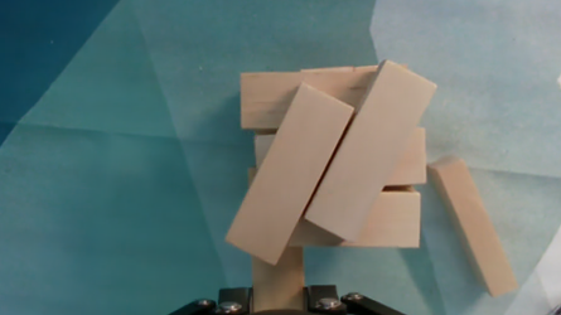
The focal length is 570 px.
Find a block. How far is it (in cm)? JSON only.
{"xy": [449, 174], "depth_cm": 30.3}
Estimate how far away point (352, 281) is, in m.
0.33
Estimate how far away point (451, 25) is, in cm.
31.9
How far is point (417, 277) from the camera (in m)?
0.33
